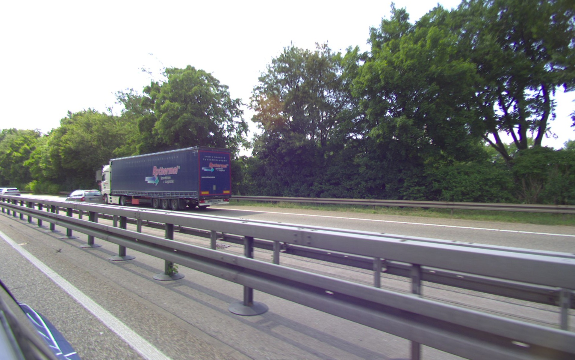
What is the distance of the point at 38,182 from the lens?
74.2 metres

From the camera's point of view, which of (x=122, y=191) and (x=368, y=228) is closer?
(x=368, y=228)

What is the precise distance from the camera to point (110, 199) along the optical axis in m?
20.8

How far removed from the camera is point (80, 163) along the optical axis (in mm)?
47832

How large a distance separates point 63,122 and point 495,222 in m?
66.4

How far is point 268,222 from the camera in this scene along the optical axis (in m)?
13.5

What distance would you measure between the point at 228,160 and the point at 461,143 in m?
13.1

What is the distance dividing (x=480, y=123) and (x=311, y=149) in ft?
34.7

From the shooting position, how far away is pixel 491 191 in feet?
50.5

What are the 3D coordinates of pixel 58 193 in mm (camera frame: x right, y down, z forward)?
(-42326, 2601, 56388)

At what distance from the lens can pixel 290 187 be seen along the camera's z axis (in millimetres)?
25148

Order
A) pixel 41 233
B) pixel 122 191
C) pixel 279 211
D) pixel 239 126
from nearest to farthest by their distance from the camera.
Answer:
pixel 41 233, pixel 279 211, pixel 122 191, pixel 239 126

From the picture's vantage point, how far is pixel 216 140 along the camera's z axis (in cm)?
3606

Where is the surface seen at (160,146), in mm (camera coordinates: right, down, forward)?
(-14126, -3640, 34396)

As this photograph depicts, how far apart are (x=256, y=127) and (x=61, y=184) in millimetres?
58935

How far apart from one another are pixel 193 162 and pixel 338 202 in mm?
9344

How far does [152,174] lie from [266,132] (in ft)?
29.2

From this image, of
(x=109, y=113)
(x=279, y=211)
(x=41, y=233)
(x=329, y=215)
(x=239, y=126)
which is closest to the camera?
(x=41, y=233)

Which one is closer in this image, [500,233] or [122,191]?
[500,233]

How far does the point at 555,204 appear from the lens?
13.4m

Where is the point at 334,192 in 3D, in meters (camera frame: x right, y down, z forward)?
(3.67, 0.92, 21.33)

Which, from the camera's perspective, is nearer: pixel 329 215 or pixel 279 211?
pixel 329 215

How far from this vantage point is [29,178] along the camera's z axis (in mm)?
74076
